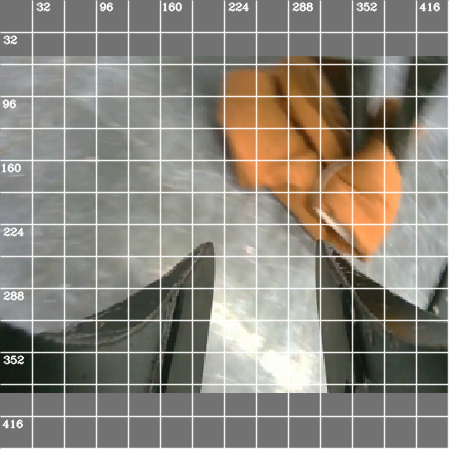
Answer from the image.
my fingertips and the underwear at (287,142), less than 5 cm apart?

No

